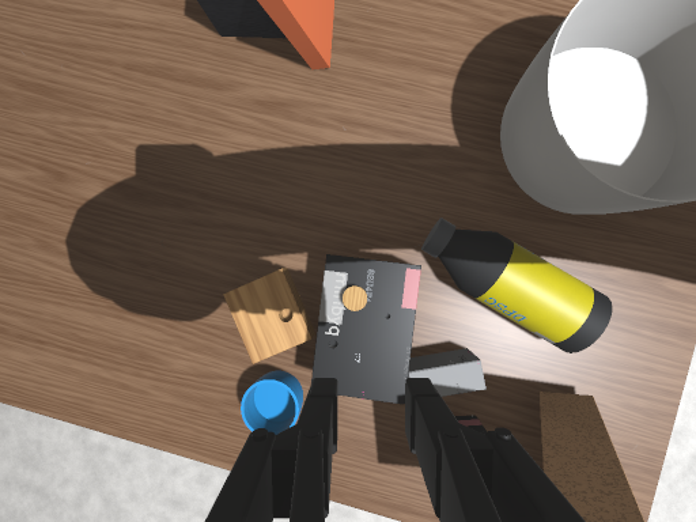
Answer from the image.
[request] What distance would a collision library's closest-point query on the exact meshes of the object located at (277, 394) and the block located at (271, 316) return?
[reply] 0.5 inches
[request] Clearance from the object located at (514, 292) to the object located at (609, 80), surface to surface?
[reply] 1.7 inches
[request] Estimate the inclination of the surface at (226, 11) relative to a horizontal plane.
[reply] 90 degrees
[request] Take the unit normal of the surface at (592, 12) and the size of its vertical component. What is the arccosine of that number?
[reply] 89 degrees
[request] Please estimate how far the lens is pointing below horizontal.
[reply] 87 degrees
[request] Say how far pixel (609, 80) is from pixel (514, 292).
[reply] 7.9 inches
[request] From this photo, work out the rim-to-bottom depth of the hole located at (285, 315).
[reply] 0.4 inches
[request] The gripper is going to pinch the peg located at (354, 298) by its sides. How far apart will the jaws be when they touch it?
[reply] 0.7 inches
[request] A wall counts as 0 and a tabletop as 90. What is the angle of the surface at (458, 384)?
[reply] 90 degrees
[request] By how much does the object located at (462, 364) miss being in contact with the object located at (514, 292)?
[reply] 1.5 inches
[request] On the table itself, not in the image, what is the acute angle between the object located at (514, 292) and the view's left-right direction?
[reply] 31 degrees
